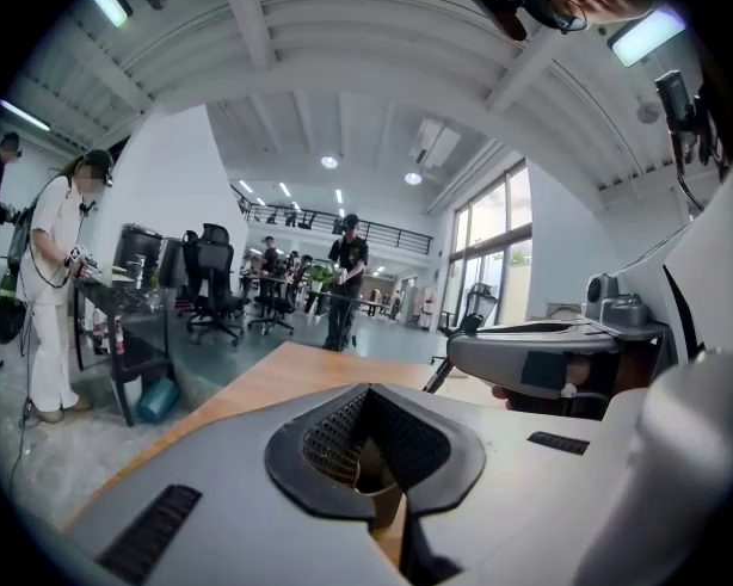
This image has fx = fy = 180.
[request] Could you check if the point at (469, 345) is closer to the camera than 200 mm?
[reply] Yep.
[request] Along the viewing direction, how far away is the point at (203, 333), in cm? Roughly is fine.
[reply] Looks like 150 cm.
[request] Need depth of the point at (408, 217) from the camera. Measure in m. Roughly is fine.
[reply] It's 6.20 m away.
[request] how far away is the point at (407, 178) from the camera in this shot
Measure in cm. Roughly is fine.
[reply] It's 500 cm away.
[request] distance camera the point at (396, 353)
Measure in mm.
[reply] Roughly 2651 mm.
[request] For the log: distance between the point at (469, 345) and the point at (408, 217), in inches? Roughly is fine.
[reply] Around 269 in.
